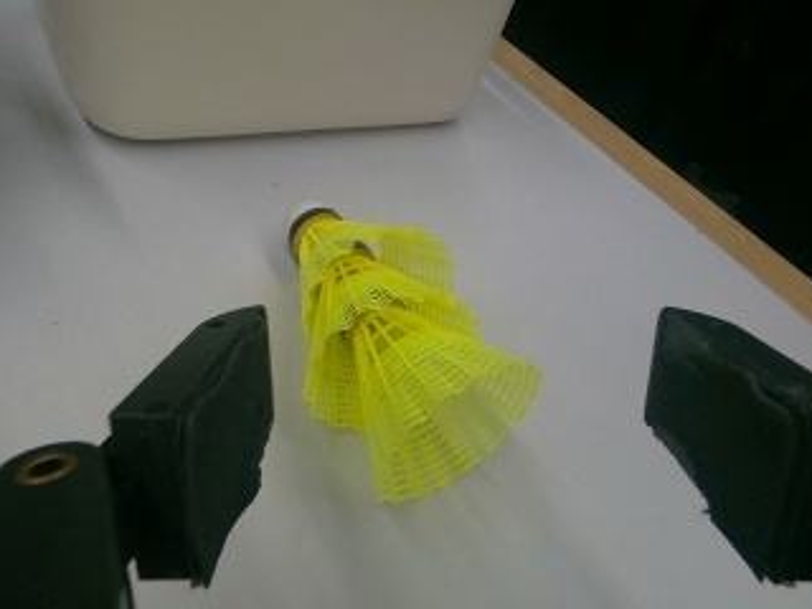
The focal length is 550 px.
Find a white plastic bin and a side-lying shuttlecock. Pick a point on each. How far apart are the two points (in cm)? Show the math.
White plastic bin: pixel (178, 69), depth ~ 25.3 cm
Side-lying shuttlecock: pixel (412, 384), depth ~ 16.6 cm
Offset across the image ~ 17.1 cm
Depth offset = 25.3 - 16.6 = 8.7 cm
Total distance = sqrt(offset across the image**2 + depth offset**2) = sqrt(17.1**2 + 8.7**2) = 19.2 cm
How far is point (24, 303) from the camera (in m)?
0.20
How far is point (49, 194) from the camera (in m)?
0.24
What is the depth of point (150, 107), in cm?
26.2
